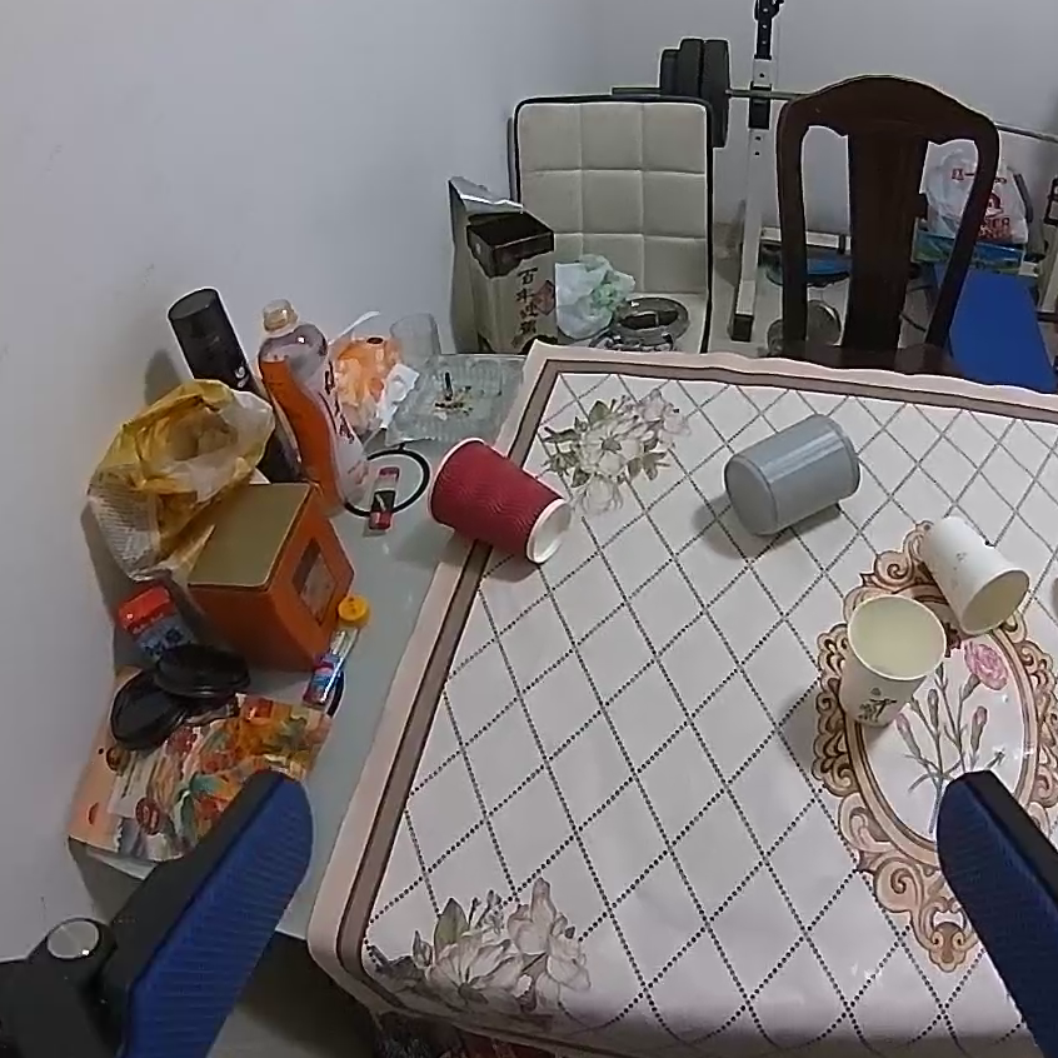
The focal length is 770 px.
To narrow the gap between the white paper cup located at (978, 580) and the red ribbed cup located at (485, 497) by nudging only the red ribbed cup located at (485, 497), which side of the red ribbed cup located at (485, 497) do you touch, right or left, in the camera's view? left
Rotate the picture so its right edge becomes the top. Is the white paper cup located at (978, 580) now below or above the grey cup located at (790, 474)? above
Of the grey cup located at (790, 474) or the red ribbed cup located at (485, 497), which one would someone be wrong to call the one on the right in this photo? the red ribbed cup
